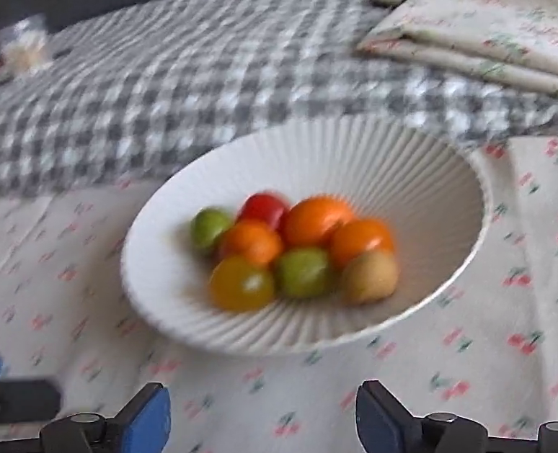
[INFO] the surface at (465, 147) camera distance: 36.7 centimetres
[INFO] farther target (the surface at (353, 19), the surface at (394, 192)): The surface at (353, 19)
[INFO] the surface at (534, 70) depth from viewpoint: 37.6 centimetres
